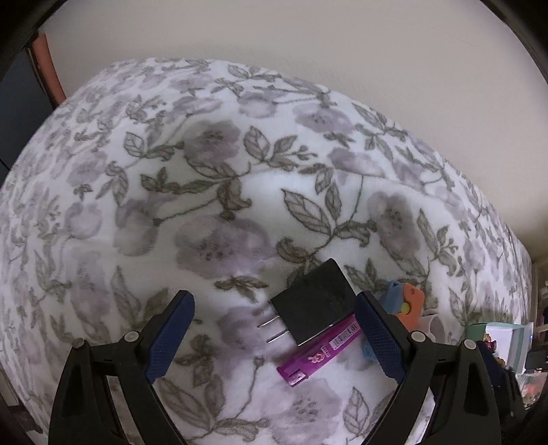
Input: How far away from the viewer does the surface at (x=416, y=192) sit? Round it.
Output: About 20 cm.
Input: Compute the depth of the surface at (x=363, y=154) in camera coordinates. Round it.
Output: About 21 cm.
Input: The surface at (x=361, y=404) to the surface at (x=363, y=154), how far? Round it.
Output: About 26 cm.
Input: How far from the camera would you say the surface at (x=216, y=244) is? Round it.
Output: About 16 cm.
Input: what depth is the surface at (x=361, y=404) at
Round it.
Output: About 12 cm.
Input: What is the direct line distance between the surface at (x=362, y=234) and the surface at (x=416, y=192)? Round it.
Output: About 11 cm.
Input: In this picture, how far from the camera is the surface at (x=362, y=234)? Round it.
Output: About 18 cm.
Input: what is distance of the surface at (x=176, y=310) to the camera
Round it.
Output: About 9 cm.
